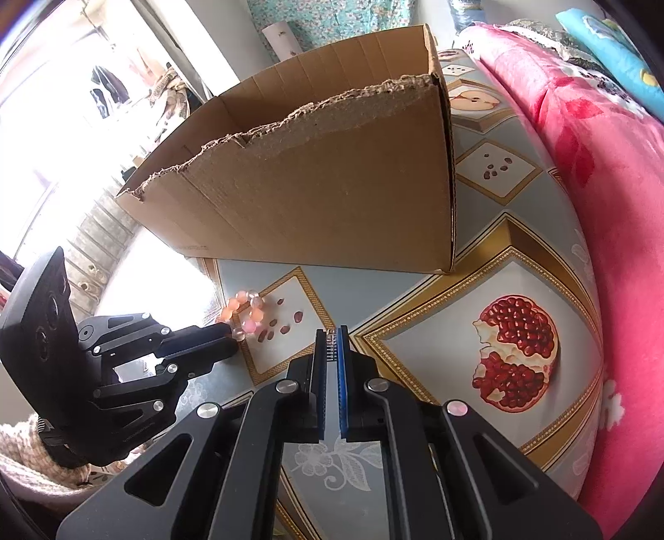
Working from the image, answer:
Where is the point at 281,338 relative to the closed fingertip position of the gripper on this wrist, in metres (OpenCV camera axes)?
(-0.033, 0.005, 0.035)

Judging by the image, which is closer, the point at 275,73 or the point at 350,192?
the point at 350,192

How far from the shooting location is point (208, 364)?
15.1cm

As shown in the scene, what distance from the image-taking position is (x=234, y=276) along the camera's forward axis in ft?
0.702

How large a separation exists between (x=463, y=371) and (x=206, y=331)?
6.45 inches

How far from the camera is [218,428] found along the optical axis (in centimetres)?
6.0

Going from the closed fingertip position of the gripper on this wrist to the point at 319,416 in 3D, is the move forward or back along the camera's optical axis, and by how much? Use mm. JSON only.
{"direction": "back", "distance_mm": 55}

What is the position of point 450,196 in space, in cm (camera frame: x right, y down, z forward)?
(4.8, -3.1, 9.0)

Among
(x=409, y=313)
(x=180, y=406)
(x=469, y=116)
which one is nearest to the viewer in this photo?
(x=409, y=313)

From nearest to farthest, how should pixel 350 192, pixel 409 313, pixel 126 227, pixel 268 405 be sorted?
1. pixel 268 405
2. pixel 350 192
3. pixel 409 313
4. pixel 126 227

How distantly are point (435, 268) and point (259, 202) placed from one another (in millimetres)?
105

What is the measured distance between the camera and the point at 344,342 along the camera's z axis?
4.41 inches

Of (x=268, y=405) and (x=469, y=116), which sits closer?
(x=268, y=405)

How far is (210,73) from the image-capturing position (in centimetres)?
121.8

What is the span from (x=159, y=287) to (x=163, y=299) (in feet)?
0.089

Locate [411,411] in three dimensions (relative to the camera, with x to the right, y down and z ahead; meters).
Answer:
(0.025, 0.041, 0.067)

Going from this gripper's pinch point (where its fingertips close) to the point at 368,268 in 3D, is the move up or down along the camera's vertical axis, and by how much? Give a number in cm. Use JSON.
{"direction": "up", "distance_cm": 4.1}

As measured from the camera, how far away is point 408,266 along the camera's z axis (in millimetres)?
145

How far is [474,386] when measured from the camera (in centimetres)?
10.3

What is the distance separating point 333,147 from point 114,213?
2633 millimetres

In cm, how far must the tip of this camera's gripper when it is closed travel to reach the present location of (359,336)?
2.2

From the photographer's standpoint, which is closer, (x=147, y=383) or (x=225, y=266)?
(x=147, y=383)

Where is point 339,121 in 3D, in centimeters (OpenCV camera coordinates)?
(0.3, -5.1, 7.4)

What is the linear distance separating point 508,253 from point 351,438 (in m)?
0.133

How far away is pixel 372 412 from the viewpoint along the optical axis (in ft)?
0.239

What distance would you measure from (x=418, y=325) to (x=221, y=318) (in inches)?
5.67

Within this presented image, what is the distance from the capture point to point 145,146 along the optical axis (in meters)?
1.823
